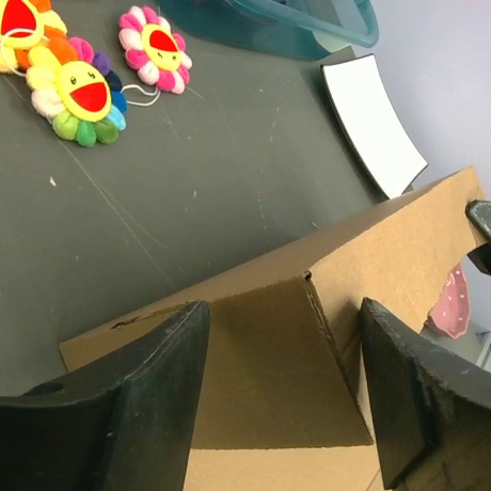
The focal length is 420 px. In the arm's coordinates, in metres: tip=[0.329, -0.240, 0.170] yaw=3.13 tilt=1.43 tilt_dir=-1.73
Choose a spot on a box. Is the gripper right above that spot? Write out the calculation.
Box: at (284, 442)
Where the gripper would land: (281, 310)
Gap right in the image ≈ 0.016 m
Gap up in the image ≈ -0.042 m
Image right, in the arm's axes = (cos(yaw), sin(yaw)) = (cos(3.13), sin(3.13)) = (-1.000, 0.012)
Image up, in the arm's axes = (-sin(yaw), cos(yaw)) = (-0.012, -1.000)
Move = gap right × image right + gap up × image up = 0.016 × (-1.000, 0.012) + (-0.042) × (-0.012, -1.000) = (-0.015, 0.042) m
Target = tip + move = (0.329, -0.240) + (-0.015, 0.042) = (0.314, -0.198) m
Length of the move = √((-0.015)² + 0.042²) = 0.045 m
Lined up (within 0.02 m)? 0.045 ≥ 0.02, so no
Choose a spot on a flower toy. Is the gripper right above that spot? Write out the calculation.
Flower toy: at (77, 95)
Where the gripper would land: (281, 310)
Gap right in the image ≈ -0.063 m
Gap up in the image ≈ 0.169 m
Image right, in the arm's axes = (cos(yaw), sin(yaw)) = (cos(3.13), sin(3.13)) = (-1.000, 0.012)
Image up, in the arm's axes = (-sin(yaw), cos(yaw)) = (-0.012, -1.000)
Move = gap right × image right + gap up × image up = -0.063 × (-1.000, 0.012) + 0.169 × (-0.012, -1.000) = (0.061, -0.170) m
Target = tip + move = (0.329, -0.240) + (0.061, -0.170) = (0.390, -0.410) m
Length of the move = √(0.061² + (-0.170)²) = 0.181 m
Lined up (within 0.02 m)? 0.181 ≥ 0.02, so no
